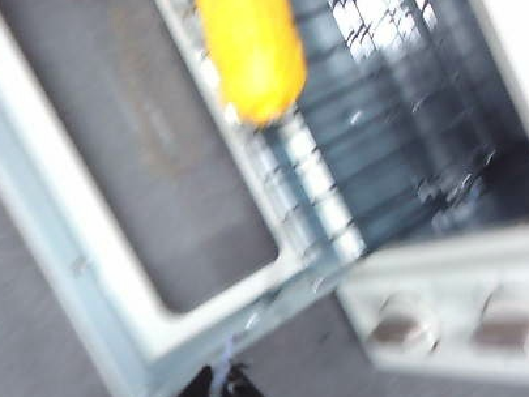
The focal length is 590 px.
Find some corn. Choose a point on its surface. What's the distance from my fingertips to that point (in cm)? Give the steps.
Where the fingertips would meet: pixel (221, 380), depth ~ 13.4 cm
Corn: pixel (254, 43), depth ~ 27.0 cm
Ahead = object depth - fingertip depth = 27.0 - 13.4 = 13.6 cm
Right of the fingertips ~ 1.5 cm
Down from the fingertips ~ -12.8 cm
Distance = sqrt(ahead**2 + right**2 + down**2) = sqrt(13.6**2 + 1.5**2 + (-12.8)**2) = 18.7 cm
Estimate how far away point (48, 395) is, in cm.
32.4
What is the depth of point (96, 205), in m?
0.304
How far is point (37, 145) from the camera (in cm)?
29.3
